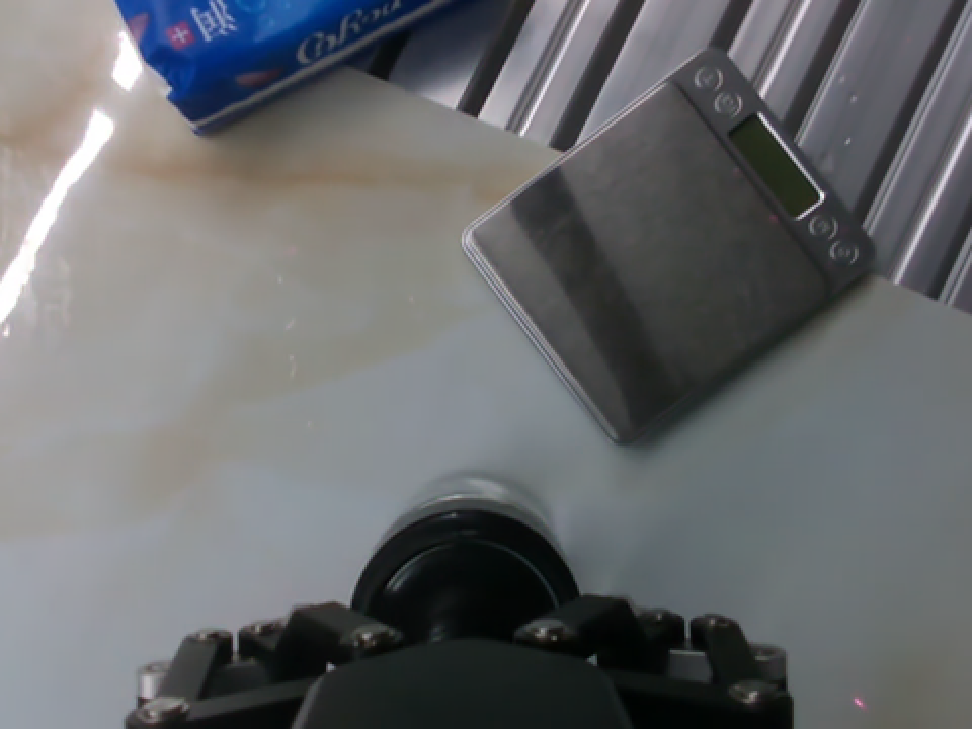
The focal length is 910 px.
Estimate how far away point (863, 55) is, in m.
0.369
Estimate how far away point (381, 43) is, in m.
0.373
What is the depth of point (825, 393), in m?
0.360
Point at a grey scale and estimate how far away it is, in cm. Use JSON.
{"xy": [673, 231], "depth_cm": 35.0}
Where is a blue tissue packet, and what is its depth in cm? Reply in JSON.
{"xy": [278, 47], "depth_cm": 33.4}
